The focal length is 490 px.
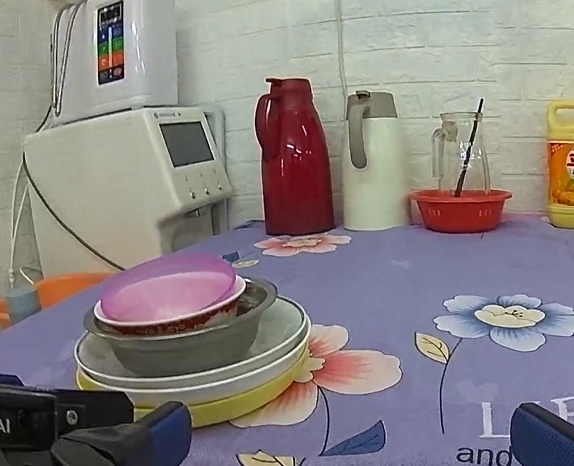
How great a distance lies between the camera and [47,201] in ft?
3.64

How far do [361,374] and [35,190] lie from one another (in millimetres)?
1044

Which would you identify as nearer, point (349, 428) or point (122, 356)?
point (349, 428)

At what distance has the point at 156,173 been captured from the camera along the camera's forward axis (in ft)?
3.19

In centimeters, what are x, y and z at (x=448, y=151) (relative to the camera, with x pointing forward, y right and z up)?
(84.1, 28.1, 14.8)

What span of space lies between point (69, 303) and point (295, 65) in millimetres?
727

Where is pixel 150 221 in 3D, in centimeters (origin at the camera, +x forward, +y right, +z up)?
(100.3, -28.0, 2.7)

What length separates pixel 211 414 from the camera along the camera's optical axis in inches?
11.54

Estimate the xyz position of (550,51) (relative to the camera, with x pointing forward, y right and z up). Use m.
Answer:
(0.865, 0.517, 0.383)

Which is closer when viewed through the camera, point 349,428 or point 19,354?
point 349,428

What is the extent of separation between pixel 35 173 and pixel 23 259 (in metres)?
0.23

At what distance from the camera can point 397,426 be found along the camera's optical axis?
27.6 cm

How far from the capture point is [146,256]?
1.02 m

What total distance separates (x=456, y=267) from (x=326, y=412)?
37.2 centimetres

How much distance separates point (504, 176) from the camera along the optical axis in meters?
0.95

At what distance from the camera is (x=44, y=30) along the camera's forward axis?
1.22 metres

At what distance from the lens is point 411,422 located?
10.96 inches

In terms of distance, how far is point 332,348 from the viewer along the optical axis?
0.40m

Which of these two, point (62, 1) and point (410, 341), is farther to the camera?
point (62, 1)

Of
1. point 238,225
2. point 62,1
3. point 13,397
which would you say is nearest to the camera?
point 13,397

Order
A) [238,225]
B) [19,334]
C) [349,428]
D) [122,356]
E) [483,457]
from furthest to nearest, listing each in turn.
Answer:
[238,225] > [19,334] > [122,356] > [349,428] > [483,457]

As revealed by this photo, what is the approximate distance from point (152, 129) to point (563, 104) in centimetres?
78.9

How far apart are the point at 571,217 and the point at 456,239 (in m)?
0.25
